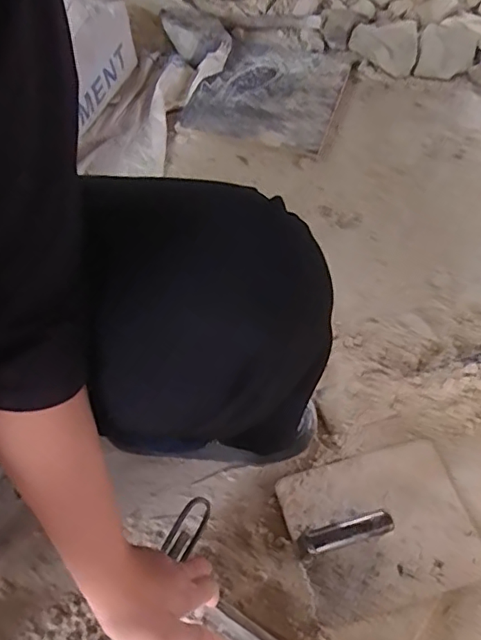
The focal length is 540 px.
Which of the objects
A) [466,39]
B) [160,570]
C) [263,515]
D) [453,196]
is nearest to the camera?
[160,570]

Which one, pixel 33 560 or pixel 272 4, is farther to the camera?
pixel 272 4

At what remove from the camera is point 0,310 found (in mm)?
264

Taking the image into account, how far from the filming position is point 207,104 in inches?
36.37

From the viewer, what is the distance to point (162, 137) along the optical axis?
914 mm

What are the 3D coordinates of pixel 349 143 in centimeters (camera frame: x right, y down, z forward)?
(18.0, -29.3, 90.3)

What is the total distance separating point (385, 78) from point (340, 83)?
79 mm

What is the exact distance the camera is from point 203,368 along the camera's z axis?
13.31 inches

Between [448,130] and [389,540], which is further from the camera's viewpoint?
[448,130]

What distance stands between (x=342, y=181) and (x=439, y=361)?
334 mm

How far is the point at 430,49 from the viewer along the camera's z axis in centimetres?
92.5

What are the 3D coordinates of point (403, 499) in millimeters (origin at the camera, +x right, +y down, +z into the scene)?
(192, 212, 629)

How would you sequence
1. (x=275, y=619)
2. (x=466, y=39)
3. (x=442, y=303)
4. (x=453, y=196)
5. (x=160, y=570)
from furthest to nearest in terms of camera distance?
1. (x=466, y=39)
2. (x=453, y=196)
3. (x=442, y=303)
4. (x=275, y=619)
5. (x=160, y=570)

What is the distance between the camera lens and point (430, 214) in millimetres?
815

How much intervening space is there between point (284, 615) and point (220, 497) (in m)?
0.145

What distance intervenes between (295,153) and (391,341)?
0.353m

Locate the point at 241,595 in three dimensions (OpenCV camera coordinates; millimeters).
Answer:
(2, 303, 580)

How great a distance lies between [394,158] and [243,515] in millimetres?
601

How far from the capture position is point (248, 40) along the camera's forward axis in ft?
3.274

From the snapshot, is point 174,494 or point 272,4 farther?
point 272,4

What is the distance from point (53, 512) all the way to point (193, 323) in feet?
0.510

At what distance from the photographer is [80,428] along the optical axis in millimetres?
347

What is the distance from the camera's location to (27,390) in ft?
1.035
